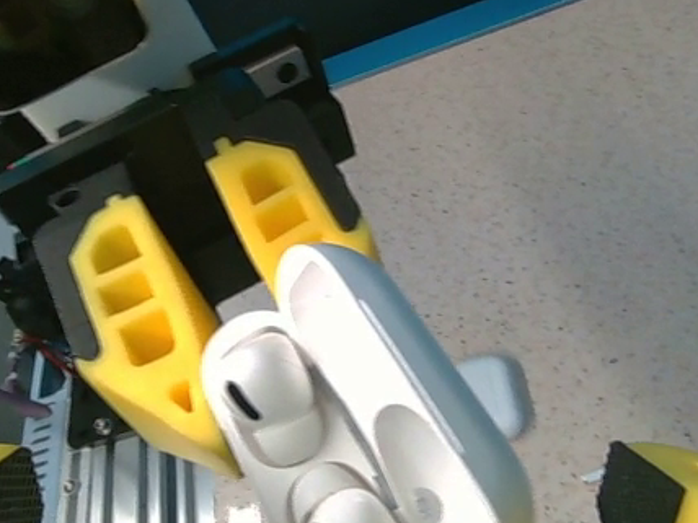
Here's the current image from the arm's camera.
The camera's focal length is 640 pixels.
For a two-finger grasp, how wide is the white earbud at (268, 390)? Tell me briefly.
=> Somewhere near 1.4 cm.
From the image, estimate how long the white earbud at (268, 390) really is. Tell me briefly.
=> Somewhere around 2.2 cm.
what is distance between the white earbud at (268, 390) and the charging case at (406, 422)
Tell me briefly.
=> Just about 2.4 cm.
